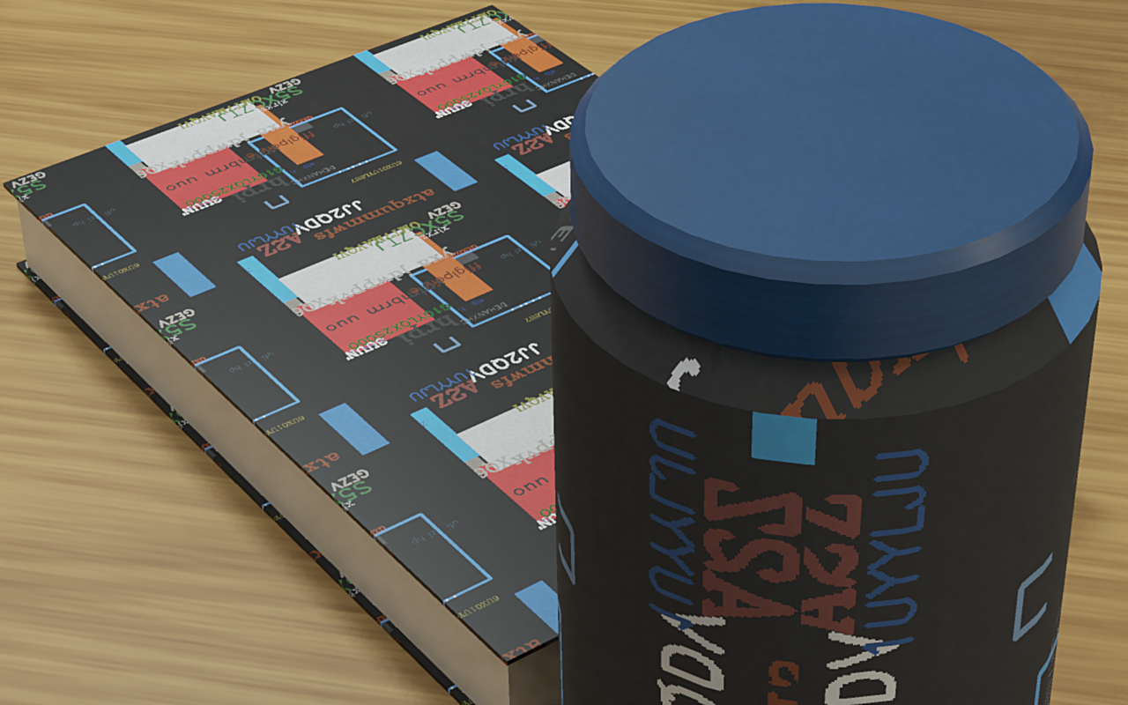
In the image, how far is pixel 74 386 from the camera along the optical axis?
0.515 meters

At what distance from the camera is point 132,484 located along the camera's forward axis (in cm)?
49.1

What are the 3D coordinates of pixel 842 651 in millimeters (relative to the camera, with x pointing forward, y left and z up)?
(354, -36, -39)

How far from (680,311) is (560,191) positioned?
19.9 centimetres

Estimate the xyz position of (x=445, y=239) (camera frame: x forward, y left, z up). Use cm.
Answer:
(51.7, 2.3, 2.2)

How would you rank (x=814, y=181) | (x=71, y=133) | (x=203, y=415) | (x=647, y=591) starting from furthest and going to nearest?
(x=71, y=133) → (x=203, y=415) → (x=647, y=591) → (x=814, y=181)

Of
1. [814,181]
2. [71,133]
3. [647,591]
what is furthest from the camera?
[71,133]

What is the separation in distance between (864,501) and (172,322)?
0.633 feet

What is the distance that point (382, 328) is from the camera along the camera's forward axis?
494 millimetres

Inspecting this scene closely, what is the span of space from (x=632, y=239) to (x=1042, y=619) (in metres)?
0.085

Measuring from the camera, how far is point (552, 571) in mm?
438

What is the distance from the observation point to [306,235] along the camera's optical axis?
518 millimetres

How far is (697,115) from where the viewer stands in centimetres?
35.0

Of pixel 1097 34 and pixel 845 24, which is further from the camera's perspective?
pixel 1097 34

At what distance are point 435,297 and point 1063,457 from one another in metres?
0.172

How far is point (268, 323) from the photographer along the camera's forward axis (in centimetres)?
49.5

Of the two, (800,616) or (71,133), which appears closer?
(800,616)

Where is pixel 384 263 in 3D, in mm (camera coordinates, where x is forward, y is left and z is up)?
(510, 34, 17)

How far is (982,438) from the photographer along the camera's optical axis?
33.9cm

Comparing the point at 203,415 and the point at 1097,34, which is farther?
the point at 1097,34

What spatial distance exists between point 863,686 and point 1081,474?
14.3cm

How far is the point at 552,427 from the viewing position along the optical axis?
469mm

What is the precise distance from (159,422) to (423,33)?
120 mm
